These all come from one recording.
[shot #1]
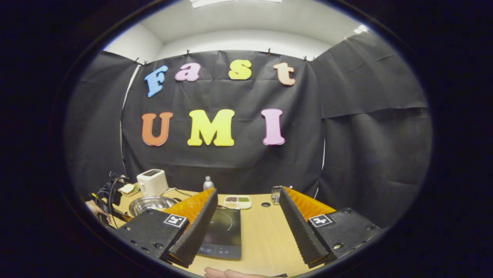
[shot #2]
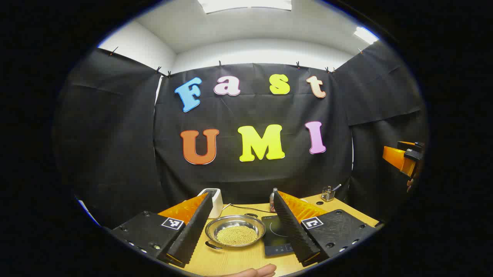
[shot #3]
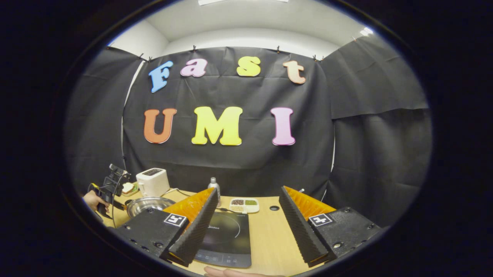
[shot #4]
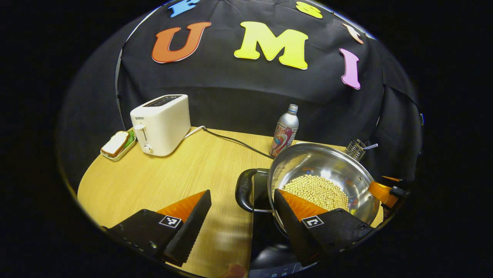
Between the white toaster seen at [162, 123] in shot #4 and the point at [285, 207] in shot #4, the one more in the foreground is the point at [285, 207] in shot #4.
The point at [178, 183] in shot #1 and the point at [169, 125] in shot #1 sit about 21.4 in from each other.
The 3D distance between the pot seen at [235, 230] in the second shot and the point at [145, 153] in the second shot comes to 34.2 in.
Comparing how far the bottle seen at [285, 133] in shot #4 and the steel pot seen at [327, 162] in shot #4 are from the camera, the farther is the bottle.
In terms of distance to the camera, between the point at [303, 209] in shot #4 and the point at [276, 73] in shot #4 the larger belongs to the point at [276, 73] in shot #4.
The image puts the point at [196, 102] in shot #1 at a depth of 35.9 in.
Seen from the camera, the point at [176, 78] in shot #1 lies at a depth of 34.1 in.
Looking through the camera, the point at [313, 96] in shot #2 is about 38.1 in away.
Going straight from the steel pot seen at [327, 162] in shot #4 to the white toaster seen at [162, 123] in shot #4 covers 16.5 in.
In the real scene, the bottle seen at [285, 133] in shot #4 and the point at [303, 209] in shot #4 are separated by 9.9 in, point to point.
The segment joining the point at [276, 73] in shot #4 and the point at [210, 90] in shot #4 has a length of 12.2 in.
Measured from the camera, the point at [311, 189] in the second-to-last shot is 32.8 in away.
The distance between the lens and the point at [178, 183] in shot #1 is 33.4 in.
